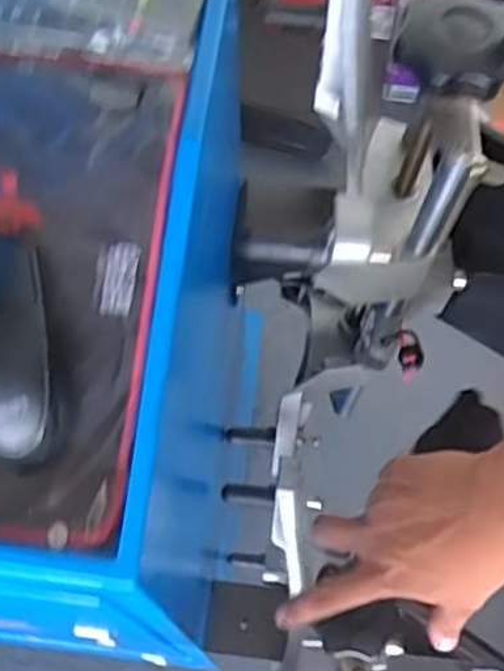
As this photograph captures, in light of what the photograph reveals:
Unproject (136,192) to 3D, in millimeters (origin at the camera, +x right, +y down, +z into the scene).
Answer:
(-59, -73, 392)

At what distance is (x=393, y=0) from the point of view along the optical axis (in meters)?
1.576

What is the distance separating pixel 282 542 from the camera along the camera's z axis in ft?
2.282

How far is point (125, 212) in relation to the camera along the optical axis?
0.390 m

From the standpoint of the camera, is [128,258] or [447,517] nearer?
[128,258]

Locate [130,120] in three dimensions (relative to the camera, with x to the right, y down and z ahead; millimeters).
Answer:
(-65, -114, 404)

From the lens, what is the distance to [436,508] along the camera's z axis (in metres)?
0.457

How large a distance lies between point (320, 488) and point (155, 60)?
85.7 centimetres

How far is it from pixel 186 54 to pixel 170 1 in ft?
0.104

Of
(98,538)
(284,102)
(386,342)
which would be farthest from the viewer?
(284,102)

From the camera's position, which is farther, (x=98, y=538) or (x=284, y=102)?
(x=284, y=102)

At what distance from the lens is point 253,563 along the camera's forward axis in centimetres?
97.7

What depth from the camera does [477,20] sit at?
414mm

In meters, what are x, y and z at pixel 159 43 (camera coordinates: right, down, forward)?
(-0.049, -0.155, 0.403)

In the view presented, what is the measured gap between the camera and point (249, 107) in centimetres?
147.5

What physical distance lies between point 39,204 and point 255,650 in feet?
1.656

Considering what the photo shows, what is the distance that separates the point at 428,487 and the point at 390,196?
0.663 ft

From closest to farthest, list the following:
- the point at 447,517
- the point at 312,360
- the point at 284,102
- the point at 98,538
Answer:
the point at 98,538
the point at 447,517
the point at 312,360
the point at 284,102

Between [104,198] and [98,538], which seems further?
[104,198]

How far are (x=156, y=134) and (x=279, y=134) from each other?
116.4cm

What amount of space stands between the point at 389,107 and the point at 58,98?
0.248 meters

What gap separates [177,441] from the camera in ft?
2.291

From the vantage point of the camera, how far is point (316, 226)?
24.84 inches
